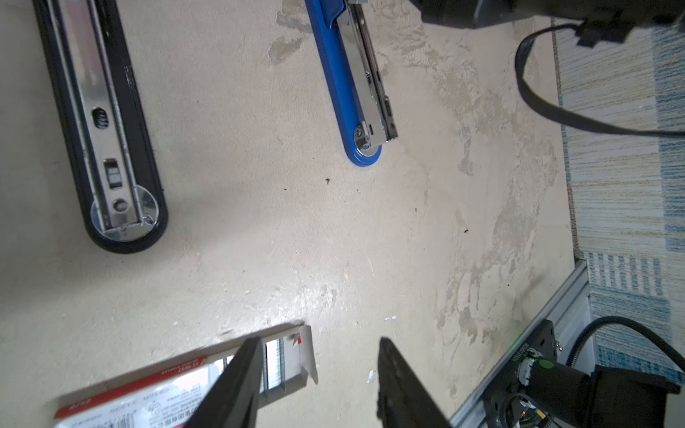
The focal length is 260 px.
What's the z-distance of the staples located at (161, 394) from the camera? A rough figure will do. 0.14 metres
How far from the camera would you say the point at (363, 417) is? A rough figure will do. 0.24 metres
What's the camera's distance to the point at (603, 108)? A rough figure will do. 0.51 metres
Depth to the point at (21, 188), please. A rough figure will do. 0.11 metres
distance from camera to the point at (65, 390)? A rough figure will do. 0.12 metres
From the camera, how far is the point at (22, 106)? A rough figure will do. 0.11 metres
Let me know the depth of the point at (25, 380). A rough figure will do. 0.11 metres
